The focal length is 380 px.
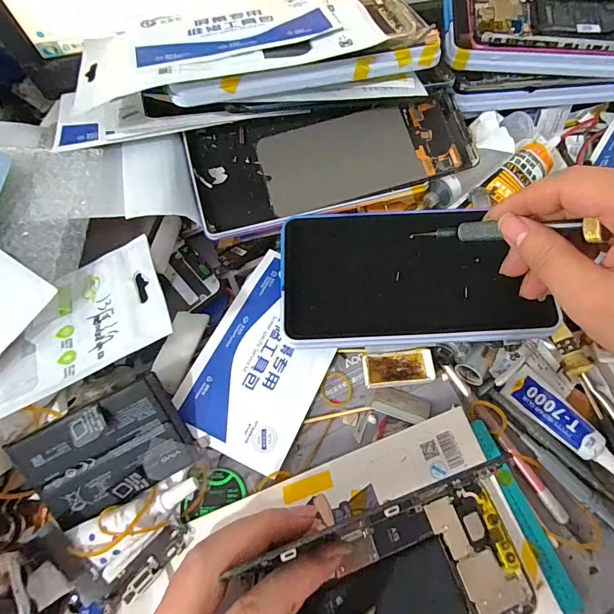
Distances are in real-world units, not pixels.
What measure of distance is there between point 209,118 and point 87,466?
24.0 cm

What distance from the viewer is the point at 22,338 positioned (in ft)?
0.754

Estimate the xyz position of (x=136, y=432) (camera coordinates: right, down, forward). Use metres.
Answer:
(-0.100, 0.074, 0.242)

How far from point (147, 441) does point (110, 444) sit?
0.020 m

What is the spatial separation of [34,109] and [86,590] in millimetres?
346

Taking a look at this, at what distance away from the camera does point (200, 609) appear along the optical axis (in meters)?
0.174

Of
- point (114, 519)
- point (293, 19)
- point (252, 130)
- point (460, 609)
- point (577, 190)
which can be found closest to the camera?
point (577, 190)

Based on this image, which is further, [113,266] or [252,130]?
[252,130]

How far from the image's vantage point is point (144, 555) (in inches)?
9.34

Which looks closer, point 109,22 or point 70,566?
point 70,566

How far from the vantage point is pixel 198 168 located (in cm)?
29.6

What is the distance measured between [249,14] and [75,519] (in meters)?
0.345

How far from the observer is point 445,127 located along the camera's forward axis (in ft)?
0.954

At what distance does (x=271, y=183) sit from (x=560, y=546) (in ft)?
1.020

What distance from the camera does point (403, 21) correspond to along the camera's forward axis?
0.261 meters

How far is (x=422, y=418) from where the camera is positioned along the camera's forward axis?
25.6 centimetres

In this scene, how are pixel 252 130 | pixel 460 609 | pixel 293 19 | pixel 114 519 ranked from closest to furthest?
1. pixel 460 609
2. pixel 114 519
3. pixel 293 19
4. pixel 252 130

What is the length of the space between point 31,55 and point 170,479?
1.034 ft

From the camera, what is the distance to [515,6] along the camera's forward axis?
278 millimetres

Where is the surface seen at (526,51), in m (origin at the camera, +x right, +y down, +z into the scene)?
(0.171, -0.198, 0.269)

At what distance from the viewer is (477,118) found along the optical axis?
0.313 metres

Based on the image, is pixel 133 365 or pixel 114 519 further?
pixel 133 365

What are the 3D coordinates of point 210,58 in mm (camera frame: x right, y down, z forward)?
(-61, -161, 241)
